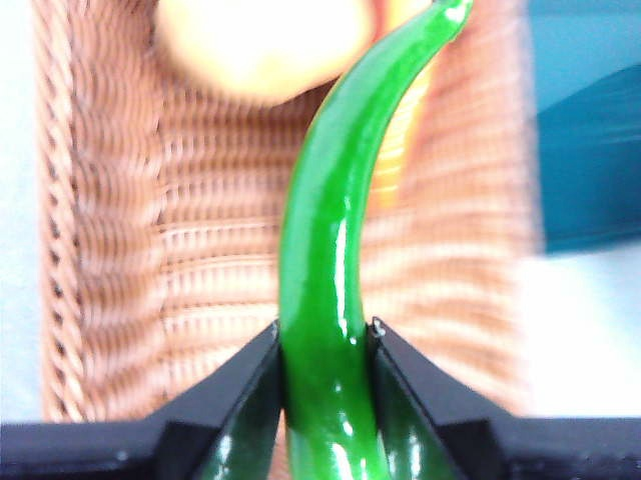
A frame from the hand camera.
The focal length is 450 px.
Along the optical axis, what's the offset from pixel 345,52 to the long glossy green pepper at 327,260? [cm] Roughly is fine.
-12
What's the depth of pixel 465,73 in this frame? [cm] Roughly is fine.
22
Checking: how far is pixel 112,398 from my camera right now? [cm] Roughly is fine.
20
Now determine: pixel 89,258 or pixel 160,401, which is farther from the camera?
pixel 160,401
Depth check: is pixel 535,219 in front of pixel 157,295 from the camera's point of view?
No
